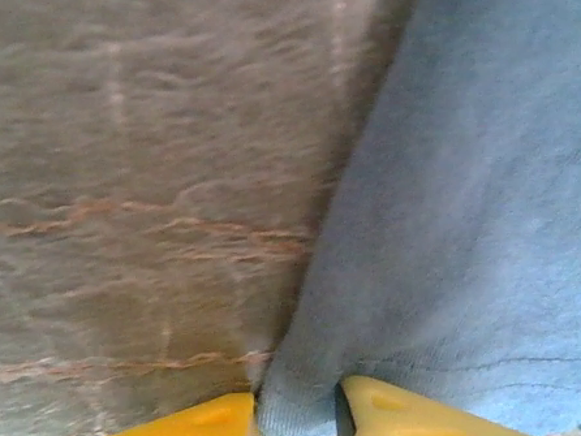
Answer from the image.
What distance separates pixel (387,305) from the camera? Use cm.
8.0
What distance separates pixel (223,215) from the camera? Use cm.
6.5
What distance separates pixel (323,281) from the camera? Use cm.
7.5
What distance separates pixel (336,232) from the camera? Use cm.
7.0
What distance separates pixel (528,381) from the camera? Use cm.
10.6
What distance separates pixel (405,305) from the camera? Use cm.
8.1
